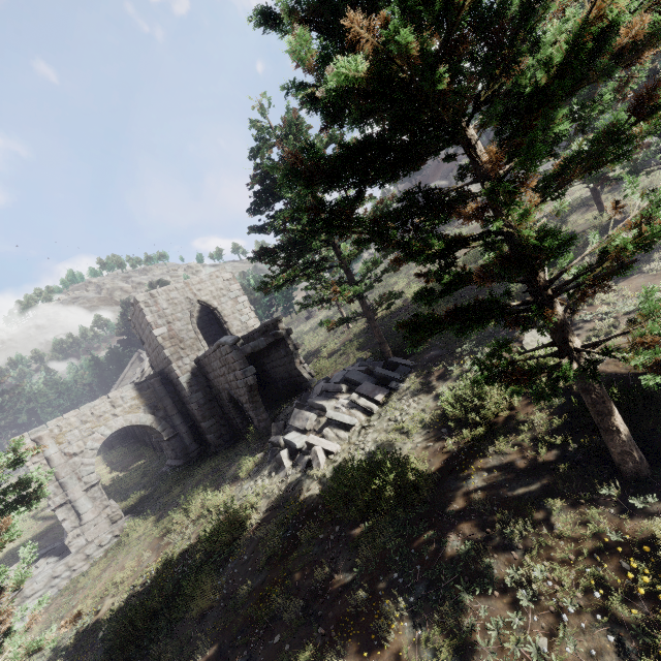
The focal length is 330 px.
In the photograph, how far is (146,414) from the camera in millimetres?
19094

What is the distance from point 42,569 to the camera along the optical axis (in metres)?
14.9

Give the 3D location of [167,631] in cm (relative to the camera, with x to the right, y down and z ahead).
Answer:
(-379, 701, 769)

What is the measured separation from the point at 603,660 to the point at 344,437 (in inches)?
293

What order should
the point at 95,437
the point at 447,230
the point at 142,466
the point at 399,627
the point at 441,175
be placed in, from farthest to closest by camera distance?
the point at 441,175 > the point at 447,230 > the point at 142,466 > the point at 95,437 > the point at 399,627

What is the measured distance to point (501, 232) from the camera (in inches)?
186

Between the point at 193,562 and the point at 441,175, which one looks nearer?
the point at 193,562

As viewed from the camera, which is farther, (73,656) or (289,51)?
(73,656)

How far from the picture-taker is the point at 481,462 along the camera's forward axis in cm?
640

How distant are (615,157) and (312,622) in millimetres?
7719

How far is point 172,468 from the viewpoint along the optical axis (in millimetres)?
18797

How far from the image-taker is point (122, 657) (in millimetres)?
8211

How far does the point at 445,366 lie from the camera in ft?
35.9

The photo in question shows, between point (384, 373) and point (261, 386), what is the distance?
11017 mm

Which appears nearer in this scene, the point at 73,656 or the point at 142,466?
the point at 73,656

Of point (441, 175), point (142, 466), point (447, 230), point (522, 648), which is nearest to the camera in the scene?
point (522, 648)

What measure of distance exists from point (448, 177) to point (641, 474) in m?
80.6

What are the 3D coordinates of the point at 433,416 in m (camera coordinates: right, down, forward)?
(2.74, 2.30, 8.83)

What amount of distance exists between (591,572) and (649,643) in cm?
81

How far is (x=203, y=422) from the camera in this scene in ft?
60.8

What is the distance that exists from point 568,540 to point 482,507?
1257 millimetres

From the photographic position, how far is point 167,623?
7.96 meters

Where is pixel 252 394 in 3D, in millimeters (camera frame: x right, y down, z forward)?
(-3546, 2889, 15031)
